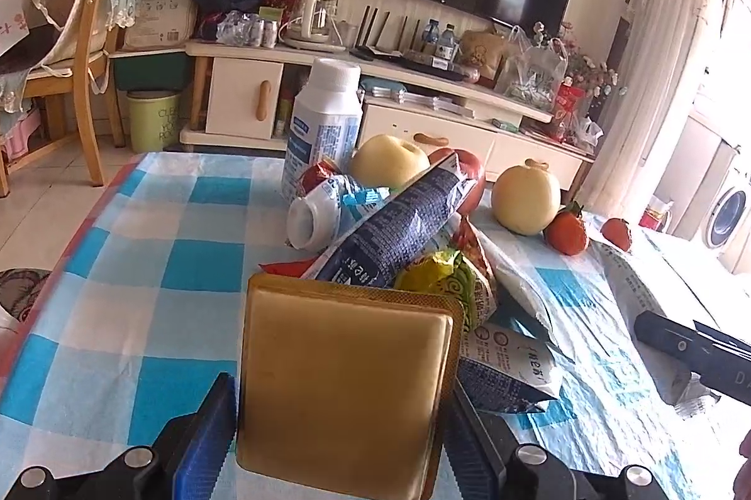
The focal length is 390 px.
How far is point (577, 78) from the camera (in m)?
1.397
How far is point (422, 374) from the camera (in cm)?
9.6
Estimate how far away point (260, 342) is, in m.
0.103
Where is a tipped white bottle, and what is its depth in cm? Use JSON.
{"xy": [316, 219], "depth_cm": 25.7}
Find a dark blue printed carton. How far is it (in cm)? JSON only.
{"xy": [395, 238], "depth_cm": 20.1}
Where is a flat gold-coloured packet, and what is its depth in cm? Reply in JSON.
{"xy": [346, 392], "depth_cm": 9.9}
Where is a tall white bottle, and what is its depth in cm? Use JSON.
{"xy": [322, 128], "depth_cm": 29.3}
